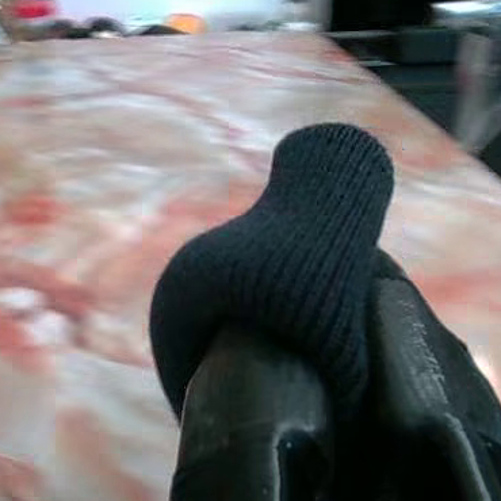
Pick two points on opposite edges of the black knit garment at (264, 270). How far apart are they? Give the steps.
True span ≈ 2.6 cm
Edges: (174, 258), (369, 284)
Span in the image = √((369 - 174)² + (284 - 258)²) = 197 px
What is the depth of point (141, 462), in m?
0.212
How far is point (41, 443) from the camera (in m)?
0.220
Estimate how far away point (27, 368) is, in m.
0.258
